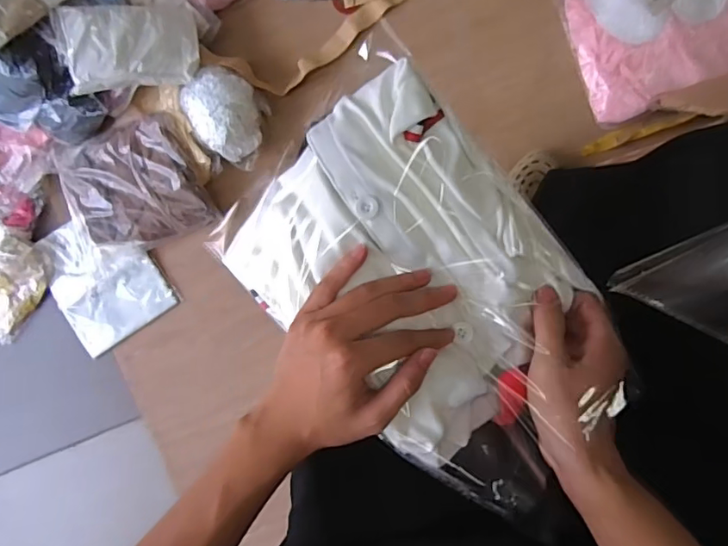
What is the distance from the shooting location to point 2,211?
1051 mm

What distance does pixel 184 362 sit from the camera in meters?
1.055

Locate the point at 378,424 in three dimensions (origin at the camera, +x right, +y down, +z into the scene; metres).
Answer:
(0.010, 0.103, 0.368)

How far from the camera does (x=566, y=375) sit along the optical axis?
1.192ft

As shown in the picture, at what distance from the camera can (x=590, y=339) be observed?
14.93 inches

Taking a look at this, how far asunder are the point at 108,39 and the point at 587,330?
91.0cm

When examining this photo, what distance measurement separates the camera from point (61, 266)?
109.7 cm

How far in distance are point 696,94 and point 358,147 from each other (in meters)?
0.681

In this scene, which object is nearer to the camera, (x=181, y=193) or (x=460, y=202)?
(x=460, y=202)

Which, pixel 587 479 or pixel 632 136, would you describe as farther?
pixel 632 136

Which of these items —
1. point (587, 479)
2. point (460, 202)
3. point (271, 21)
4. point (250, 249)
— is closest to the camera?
point (587, 479)

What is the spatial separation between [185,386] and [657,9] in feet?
3.493

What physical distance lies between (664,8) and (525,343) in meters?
0.774

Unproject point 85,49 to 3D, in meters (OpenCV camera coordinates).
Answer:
(-0.471, -0.378, 0.911)

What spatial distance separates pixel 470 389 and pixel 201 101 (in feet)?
2.557

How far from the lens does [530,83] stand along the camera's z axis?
0.963 metres

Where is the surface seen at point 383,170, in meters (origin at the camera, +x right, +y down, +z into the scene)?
(0.015, -0.075, 0.394)

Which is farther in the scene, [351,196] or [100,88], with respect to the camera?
[100,88]

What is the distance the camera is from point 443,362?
382 mm

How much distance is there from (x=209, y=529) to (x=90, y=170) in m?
0.858

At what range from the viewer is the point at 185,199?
1.008 m

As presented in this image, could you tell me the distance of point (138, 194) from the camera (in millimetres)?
1008

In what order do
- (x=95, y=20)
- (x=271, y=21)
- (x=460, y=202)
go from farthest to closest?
(x=271, y=21) > (x=95, y=20) > (x=460, y=202)
